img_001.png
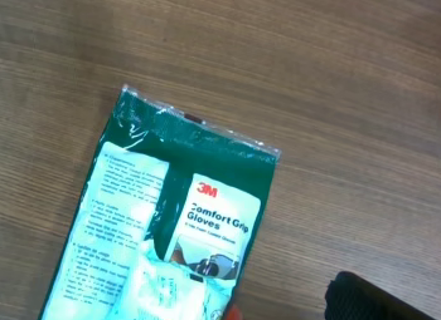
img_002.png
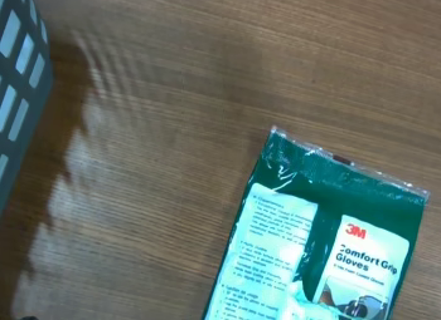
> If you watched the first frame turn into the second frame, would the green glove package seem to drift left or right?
Right
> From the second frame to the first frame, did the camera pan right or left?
Right
